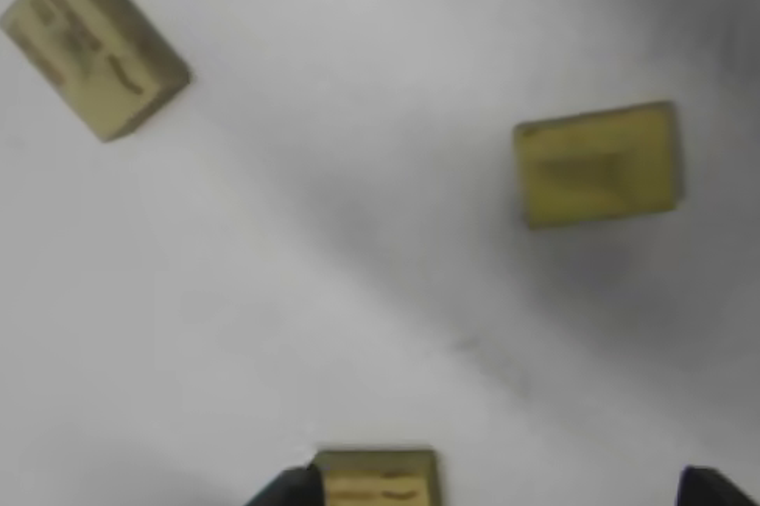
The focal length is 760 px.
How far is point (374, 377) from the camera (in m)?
0.20
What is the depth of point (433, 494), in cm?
20.1
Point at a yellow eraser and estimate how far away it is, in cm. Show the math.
Pixel: (80, 30)
Endpoints: (51, 83), (138, 9)
Size in pixels = √((138 − 51)² + (83 − 9)²) = 114 px
Actual size ≈ 2.4 cm
Distance from the camera = focal length × actual size ÷ size in pixels = 760 × 2.4 ÷ 114 = 16.0 cm
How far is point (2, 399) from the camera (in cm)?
21.1
